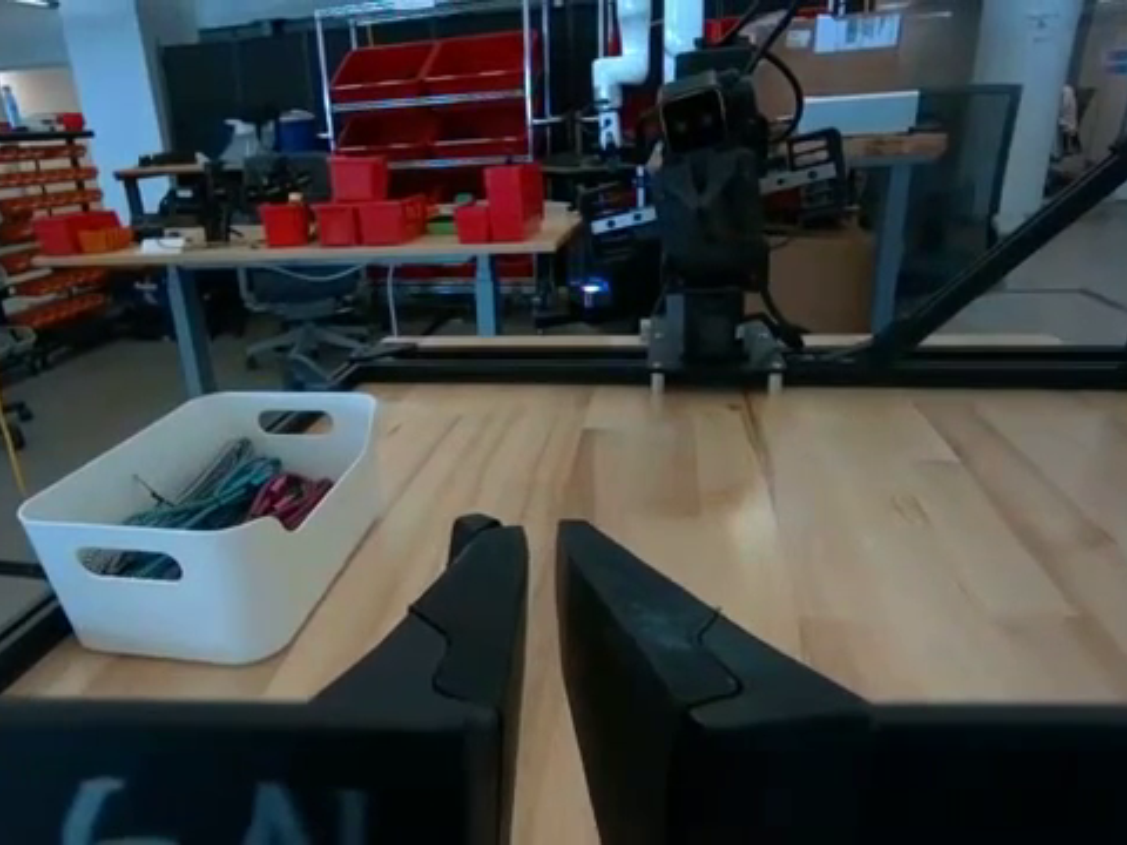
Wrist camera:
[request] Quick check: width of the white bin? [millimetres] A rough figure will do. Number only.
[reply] 195
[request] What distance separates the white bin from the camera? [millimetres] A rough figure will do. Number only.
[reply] 377
